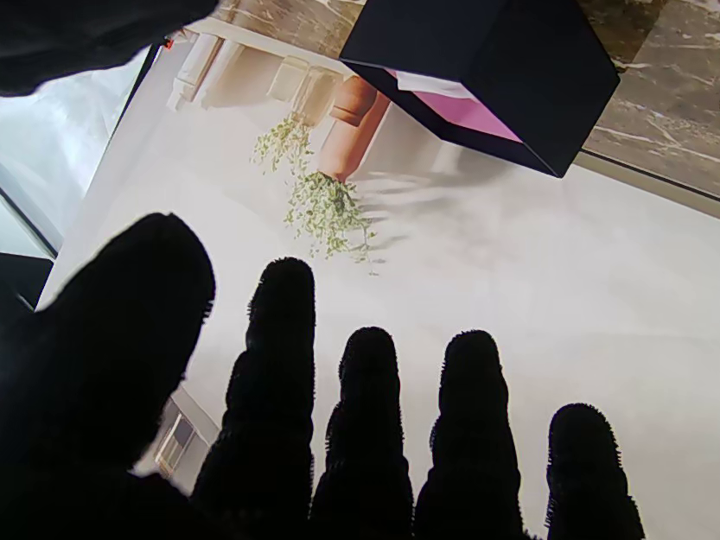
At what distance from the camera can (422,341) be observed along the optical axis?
65.2 cm

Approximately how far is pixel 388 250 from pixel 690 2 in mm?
494

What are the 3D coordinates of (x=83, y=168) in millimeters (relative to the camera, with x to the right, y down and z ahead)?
(-1008, -368, 1681)

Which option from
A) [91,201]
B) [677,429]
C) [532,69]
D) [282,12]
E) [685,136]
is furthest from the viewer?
[91,201]

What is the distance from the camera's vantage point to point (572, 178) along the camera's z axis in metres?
0.582

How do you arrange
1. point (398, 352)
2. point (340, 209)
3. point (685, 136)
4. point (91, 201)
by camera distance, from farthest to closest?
point (91, 201) > point (340, 209) > point (398, 352) > point (685, 136)

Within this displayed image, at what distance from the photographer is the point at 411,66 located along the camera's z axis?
0.272m

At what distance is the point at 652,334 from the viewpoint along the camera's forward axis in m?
0.519

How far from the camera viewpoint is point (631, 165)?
480 mm

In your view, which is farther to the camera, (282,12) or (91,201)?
(91,201)

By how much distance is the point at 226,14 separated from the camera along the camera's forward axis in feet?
2.424

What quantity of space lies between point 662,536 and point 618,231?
12.56 inches

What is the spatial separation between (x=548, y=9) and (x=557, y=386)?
1.389 feet

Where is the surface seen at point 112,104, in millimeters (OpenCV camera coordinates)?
(-872, -581, 1638)

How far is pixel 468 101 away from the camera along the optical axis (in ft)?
1.193

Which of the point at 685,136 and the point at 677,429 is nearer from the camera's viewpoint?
the point at 685,136

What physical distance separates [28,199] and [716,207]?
2.182 m

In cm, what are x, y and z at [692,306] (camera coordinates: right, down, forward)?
(34.6, 3.8, 50.4)

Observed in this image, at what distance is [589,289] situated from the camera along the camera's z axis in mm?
557

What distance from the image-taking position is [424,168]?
2.228 ft

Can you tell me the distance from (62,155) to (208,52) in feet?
3.798

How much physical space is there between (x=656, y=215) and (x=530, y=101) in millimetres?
343

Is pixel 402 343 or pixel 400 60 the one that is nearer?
pixel 400 60
